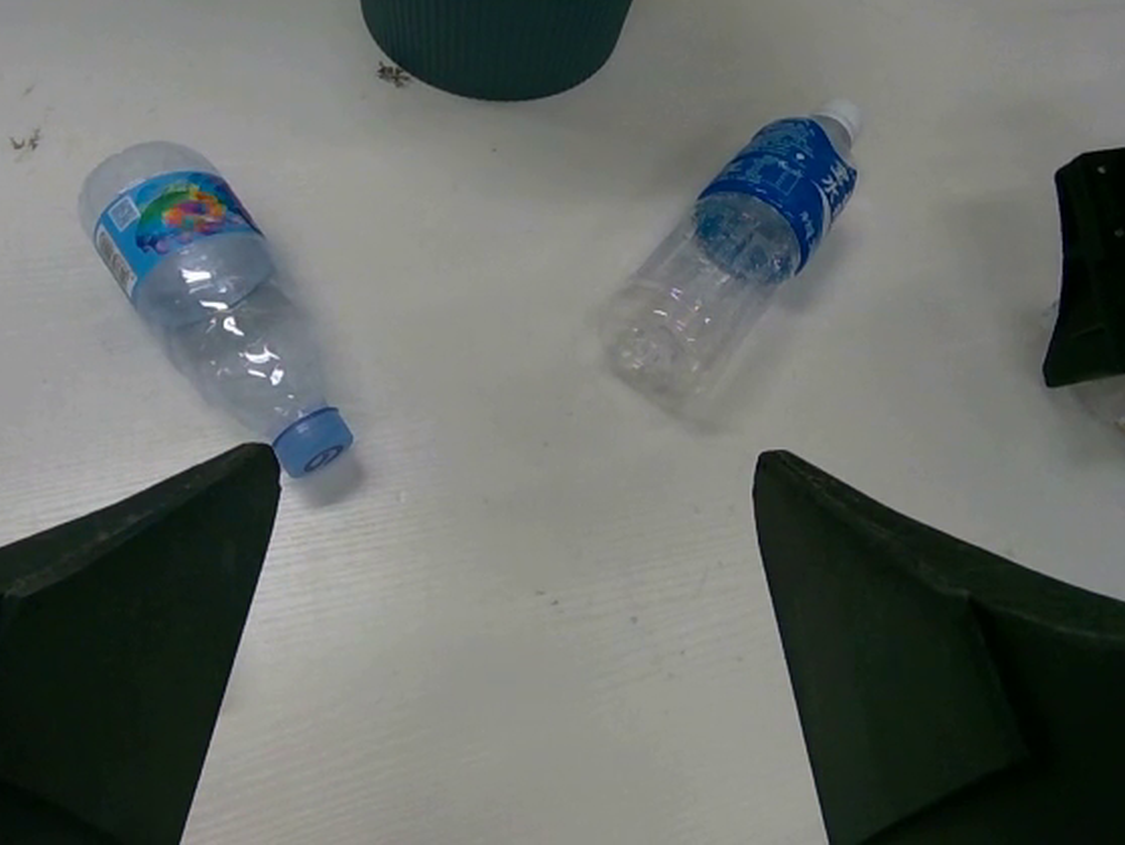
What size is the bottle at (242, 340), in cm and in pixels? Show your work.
True size ~ 16.3 cm
Edge pixels: (121, 152), (324, 465)
Size in the image = sqrt((324 - 121)**2 + (465 - 152)**2) = 373 px
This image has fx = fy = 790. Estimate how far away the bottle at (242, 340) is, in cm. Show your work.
Depth = focal length * true size / size in the image = 790 * 16.3 / 373 = 34.5 cm
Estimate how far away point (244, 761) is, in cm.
30.2
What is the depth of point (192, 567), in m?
0.116
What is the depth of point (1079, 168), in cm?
35.4
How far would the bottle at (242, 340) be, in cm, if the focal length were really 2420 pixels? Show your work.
Depth = focal length * true size / size in the image = 2420 * 16.3 / 373 = 105.8 cm
